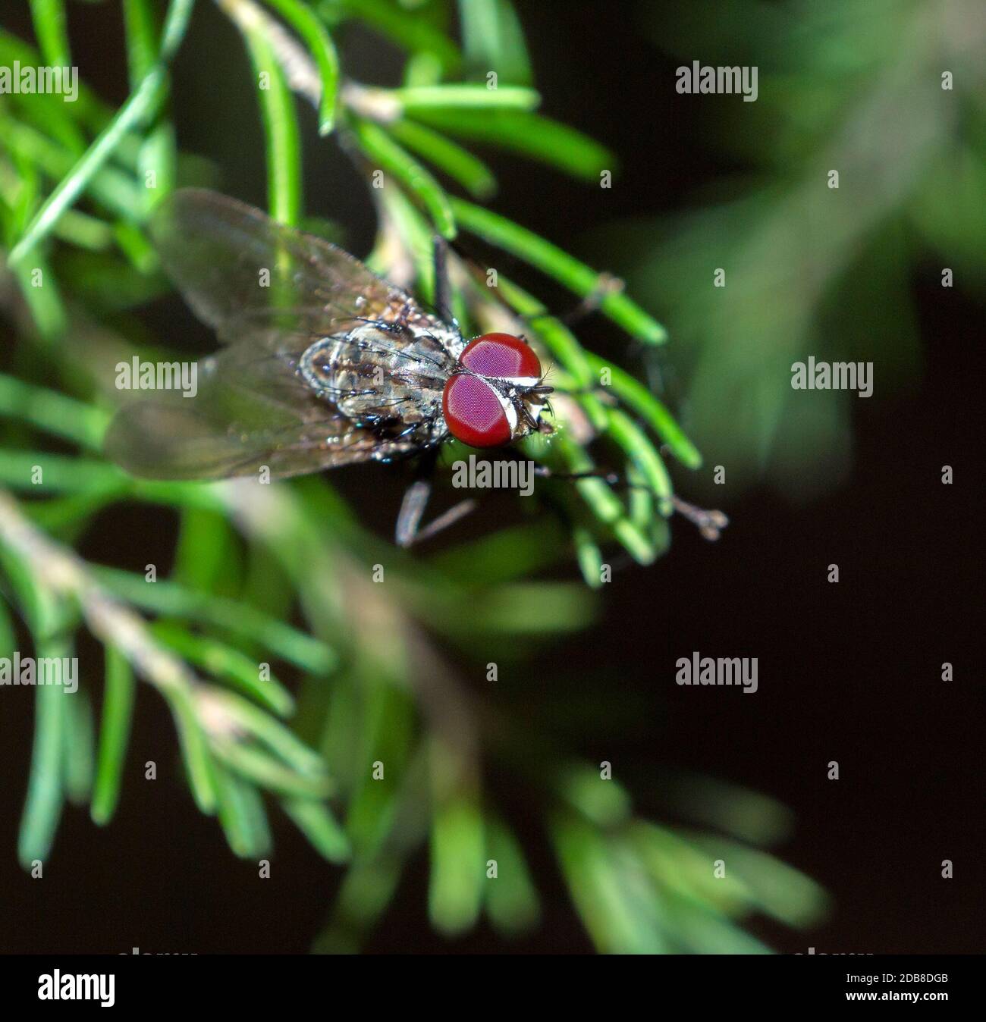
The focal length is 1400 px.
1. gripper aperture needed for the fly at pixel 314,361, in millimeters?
6 mm.
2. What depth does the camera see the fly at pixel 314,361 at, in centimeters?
3.6 cm.
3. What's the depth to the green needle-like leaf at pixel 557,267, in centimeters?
3.1 cm.
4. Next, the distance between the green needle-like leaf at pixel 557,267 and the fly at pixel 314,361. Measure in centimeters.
0.8 cm.
